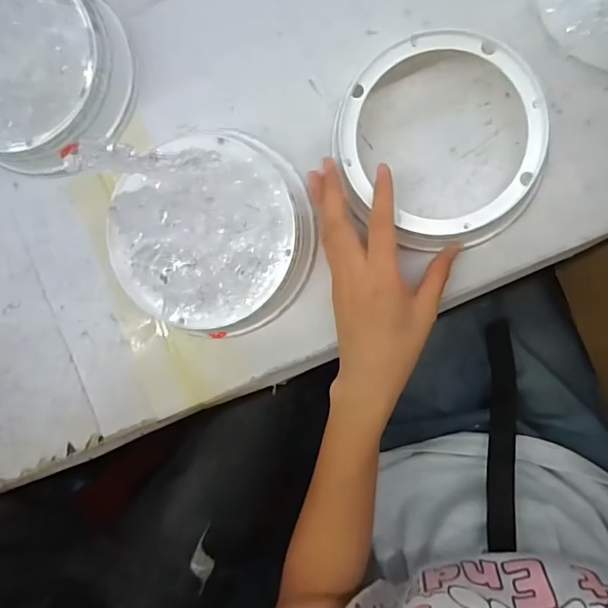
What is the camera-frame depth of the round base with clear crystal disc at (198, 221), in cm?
34.6
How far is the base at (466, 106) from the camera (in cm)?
33.7
